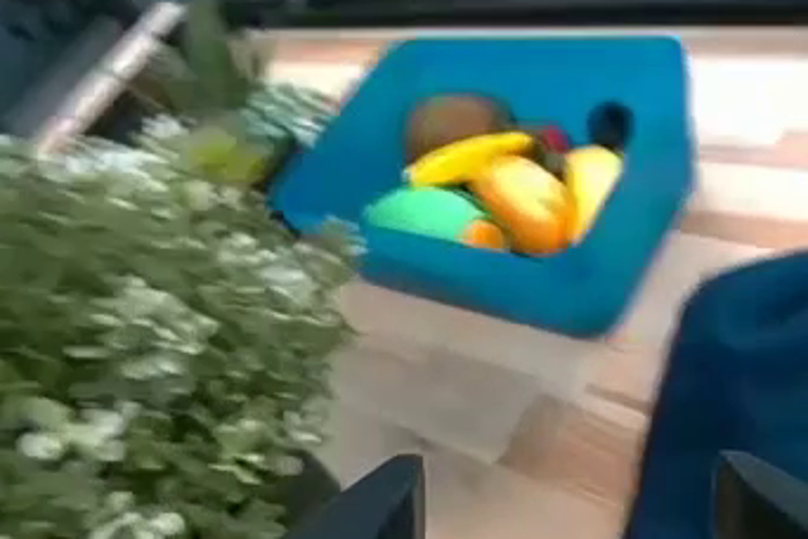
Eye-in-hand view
Input: Which half of a mirrored copy of this photo contains the part of the teal-blue rectangular plastic tupperware tub at (x=556, y=76), left or right?
Output: left
Input: Measuring the curved yellow banana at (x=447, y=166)'s sideways offset from the gripper along the camera's left-to-right axis, is it positive or negative?
Output: negative
Input: In a left-right flipped copy of this image, is the curved yellow banana to the right or left of the gripper?
Output: right
